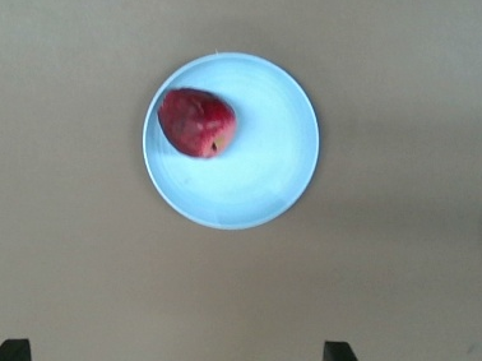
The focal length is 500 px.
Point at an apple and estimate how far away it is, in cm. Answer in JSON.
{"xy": [197, 120], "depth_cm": 50.3}
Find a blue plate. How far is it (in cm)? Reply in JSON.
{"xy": [236, 190], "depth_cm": 58.9}
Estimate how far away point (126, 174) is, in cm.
59.8
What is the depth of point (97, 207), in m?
0.609
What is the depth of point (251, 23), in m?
0.553
